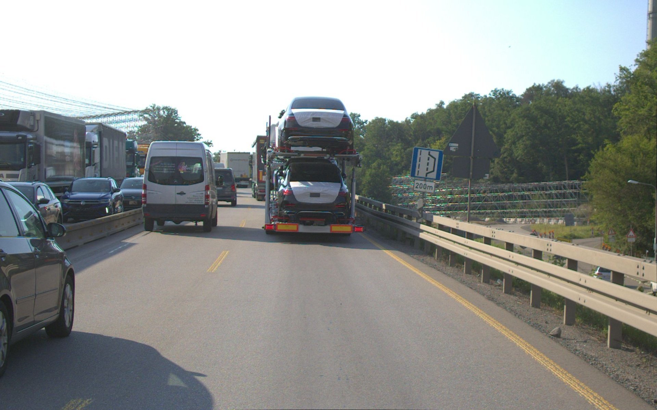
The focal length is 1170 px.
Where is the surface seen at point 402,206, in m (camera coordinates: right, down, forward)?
(2.31, 0.17, 35.28)

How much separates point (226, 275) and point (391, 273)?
295 centimetres

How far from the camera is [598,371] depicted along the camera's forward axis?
988 centimetres

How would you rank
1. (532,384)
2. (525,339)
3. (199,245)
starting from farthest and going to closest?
(199,245) → (525,339) → (532,384)

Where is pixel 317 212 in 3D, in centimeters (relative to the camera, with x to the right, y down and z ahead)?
(-23, 29, 2923)

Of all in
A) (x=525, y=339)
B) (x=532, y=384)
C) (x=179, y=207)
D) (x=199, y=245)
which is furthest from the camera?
(x=179, y=207)

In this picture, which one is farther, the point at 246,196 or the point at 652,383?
the point at 246,196

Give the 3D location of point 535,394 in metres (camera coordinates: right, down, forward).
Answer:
(1.57, 1.45, 8.83)

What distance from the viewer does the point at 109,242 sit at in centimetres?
2765

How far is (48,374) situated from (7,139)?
101 feet

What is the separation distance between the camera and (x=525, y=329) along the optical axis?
500 inches

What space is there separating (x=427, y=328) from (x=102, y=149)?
42.7m

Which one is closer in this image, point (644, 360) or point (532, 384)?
point (532, 384)

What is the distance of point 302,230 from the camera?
29459 millimetres

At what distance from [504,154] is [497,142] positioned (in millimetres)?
278

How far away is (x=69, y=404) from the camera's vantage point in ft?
26.6

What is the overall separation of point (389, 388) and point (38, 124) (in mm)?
33092

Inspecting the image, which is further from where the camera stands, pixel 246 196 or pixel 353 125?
pixel 246 196

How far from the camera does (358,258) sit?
2450cm

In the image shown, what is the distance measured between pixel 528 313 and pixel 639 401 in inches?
234

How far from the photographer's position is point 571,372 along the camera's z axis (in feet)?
32.2

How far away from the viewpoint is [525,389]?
356 inches

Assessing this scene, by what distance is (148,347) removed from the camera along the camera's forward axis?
436 inches
